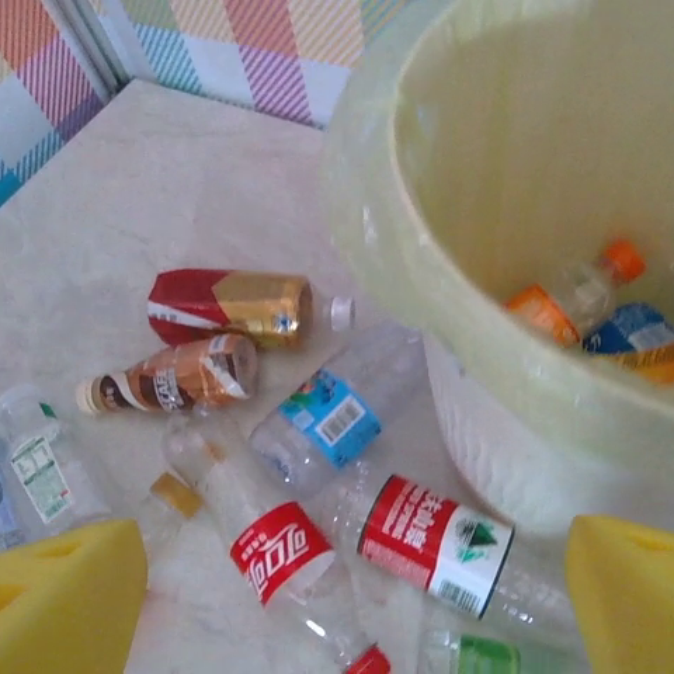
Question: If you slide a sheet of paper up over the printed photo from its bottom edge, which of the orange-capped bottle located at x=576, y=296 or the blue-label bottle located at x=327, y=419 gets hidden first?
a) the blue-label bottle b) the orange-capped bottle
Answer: a) the blue-label bottle

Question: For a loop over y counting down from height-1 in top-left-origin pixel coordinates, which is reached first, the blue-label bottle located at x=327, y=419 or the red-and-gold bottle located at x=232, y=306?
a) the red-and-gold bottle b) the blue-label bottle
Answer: b) the blue-label bottle

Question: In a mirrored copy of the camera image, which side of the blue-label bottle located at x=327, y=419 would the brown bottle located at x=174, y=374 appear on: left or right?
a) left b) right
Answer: b) right

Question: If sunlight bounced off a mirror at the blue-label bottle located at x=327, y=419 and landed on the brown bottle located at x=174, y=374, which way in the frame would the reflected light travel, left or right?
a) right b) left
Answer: b) left

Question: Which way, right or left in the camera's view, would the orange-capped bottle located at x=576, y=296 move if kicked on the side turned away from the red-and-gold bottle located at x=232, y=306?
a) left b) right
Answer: a) left

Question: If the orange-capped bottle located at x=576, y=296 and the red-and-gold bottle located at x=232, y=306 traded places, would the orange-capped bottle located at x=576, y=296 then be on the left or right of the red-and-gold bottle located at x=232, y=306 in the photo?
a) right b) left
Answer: b) left

